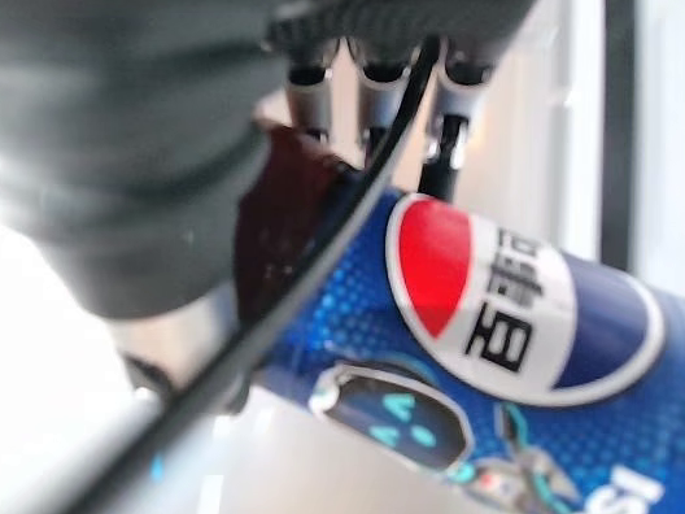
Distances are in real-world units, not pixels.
1. Determine the distance from point column 225, row 310 to point column 513, row 308. Answer in a sentence.
distance from point column 225, row 310 to point column 513, row 308 is roughly 5.7 cm
2. Checking: how far is point column 513, row 308 from my camera right now? Answer in a sentence.
In this image, the depth of point column 513, row 308 is roughly 8.5 cm.
3. hey which is further back, point column 479, row 488 or point column 376, row 142
Answer in a sentence.
Of point column 479, row 488 and point column 376, row 142, the camera is farther from point column 376, row 142.
